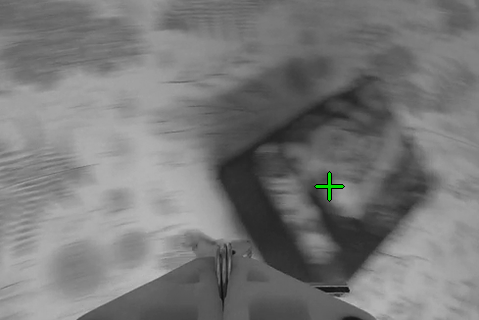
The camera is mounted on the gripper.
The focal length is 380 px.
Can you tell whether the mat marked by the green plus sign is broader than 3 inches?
yes

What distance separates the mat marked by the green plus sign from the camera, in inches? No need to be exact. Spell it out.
twelve inches

